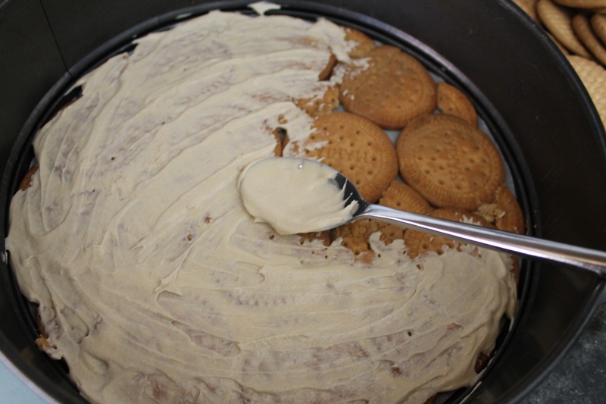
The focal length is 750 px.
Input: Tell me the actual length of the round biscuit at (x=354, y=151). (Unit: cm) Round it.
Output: 6
